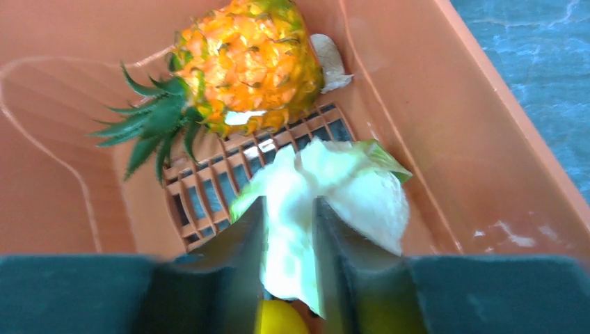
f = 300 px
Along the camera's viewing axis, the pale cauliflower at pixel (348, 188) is 6.0 in out.
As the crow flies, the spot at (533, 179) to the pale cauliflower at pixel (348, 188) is 2.9 in.
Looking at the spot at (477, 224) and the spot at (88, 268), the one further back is the spot at (477, 224).
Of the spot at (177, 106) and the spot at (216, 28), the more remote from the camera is the spot at (177, 106).
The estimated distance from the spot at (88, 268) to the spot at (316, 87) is 7.8 in.
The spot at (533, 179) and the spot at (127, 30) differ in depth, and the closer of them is the spot at (533, 179).
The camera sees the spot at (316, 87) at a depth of 8.6 in.
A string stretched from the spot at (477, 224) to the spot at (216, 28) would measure 7.5 in.
